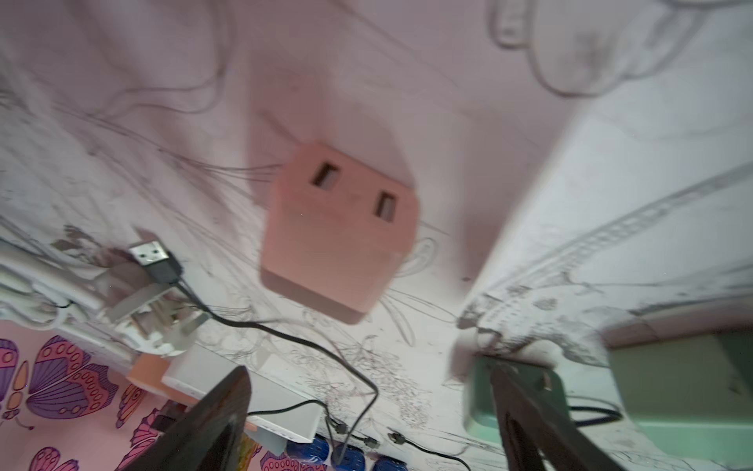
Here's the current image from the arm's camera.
(1) check: width of the pale pink plug adapter < 2 centimeters?
Solution: No
(2) What's the z-distance of the pale pink plug adapter from the camera? Roughly is fine. Reply in plain English.
Solution: The pale pink plug adapter sits 7 centimeters from the camera.
